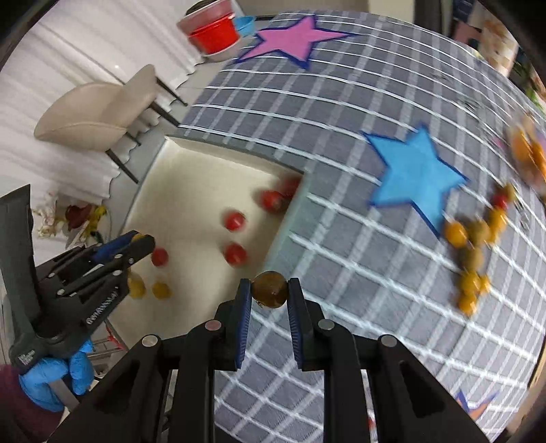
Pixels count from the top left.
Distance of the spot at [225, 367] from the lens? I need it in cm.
6.1 centimetres
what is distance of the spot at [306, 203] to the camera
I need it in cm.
20.0 centimetres
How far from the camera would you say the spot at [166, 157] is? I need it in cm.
26.2 centimetres
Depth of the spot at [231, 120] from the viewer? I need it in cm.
25.4 centimetres
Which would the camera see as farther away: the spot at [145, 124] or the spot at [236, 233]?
the spot at [145, 124]
